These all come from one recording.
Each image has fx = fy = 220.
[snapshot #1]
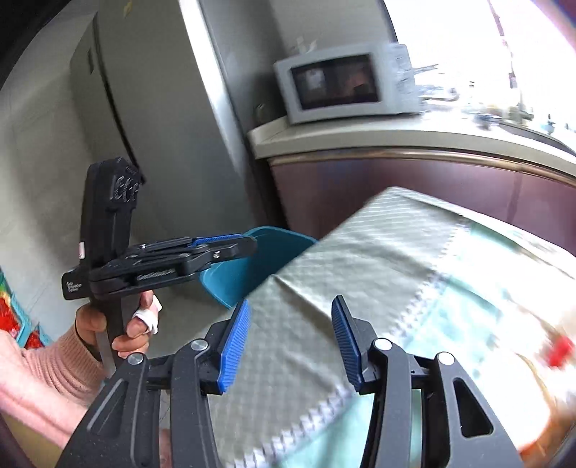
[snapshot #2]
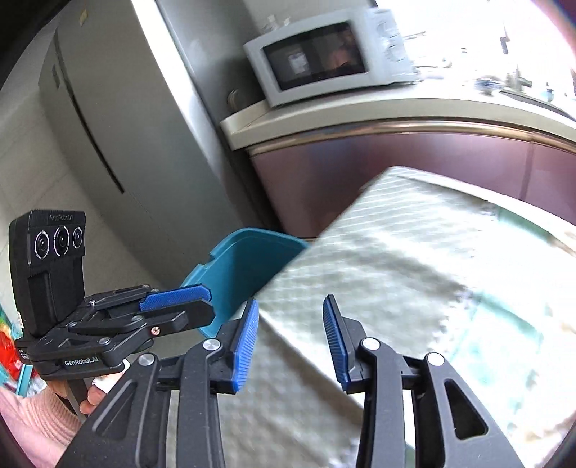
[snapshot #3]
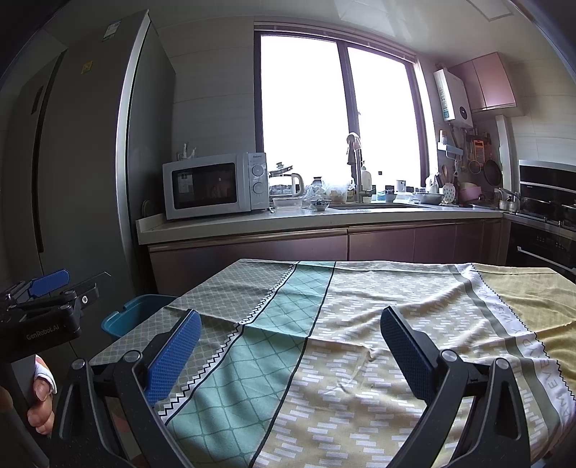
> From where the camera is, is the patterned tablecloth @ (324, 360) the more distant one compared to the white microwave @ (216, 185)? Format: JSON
{"estimate": false}
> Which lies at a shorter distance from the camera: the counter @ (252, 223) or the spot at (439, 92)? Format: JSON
{"estimate": "counter @ (252, 223)"}
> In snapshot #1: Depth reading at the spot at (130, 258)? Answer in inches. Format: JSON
{"estimate_in": 5.1}
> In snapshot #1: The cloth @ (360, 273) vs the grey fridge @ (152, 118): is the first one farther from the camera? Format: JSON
{"estimate": false}
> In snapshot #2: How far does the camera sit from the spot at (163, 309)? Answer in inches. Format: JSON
{"estimate_in": 4.5}
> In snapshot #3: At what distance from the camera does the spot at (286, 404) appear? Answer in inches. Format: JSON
{"estimate_in": 6.3}
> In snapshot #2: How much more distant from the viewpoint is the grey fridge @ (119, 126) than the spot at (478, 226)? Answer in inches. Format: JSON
{"estimate_in": 10.2}
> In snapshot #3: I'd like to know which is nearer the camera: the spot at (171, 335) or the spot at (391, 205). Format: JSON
{"estimate": "spot at (171, 335)"}
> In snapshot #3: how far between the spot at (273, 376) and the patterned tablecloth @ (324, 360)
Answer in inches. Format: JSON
{"estimate_in": 2.3}
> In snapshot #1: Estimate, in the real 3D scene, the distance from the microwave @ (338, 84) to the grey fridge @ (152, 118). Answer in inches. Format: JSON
{"estimate_in": 23.4}
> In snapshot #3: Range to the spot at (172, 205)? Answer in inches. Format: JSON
{"estimate_in": 32.4}
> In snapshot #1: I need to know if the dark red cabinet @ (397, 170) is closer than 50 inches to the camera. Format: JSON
{"estimate": true}
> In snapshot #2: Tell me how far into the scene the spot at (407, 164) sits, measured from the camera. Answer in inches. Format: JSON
{"estimate_in": 16.1}
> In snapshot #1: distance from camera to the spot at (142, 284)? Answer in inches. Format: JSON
{"estimate_in": 4.8}
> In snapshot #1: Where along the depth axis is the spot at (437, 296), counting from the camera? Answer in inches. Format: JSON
{"estimate_in": 7.4}
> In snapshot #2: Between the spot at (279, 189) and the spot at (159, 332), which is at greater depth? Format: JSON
{"estimate": "spot at (279, 189)"}
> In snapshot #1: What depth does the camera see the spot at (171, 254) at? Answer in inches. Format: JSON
{"estimate_in": 5.6}
